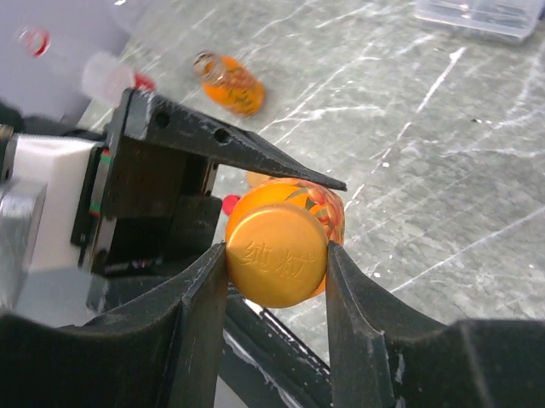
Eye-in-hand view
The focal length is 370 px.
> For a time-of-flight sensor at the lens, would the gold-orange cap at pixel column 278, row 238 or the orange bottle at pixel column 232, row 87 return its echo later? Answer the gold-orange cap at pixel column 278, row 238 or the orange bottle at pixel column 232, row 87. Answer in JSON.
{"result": "the orange bottle"}
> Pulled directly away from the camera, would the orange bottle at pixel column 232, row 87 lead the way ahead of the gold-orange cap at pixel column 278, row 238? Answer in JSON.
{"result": "yes"}
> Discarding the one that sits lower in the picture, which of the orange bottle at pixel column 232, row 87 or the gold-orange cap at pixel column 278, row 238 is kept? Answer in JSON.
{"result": "the orange bottle"}
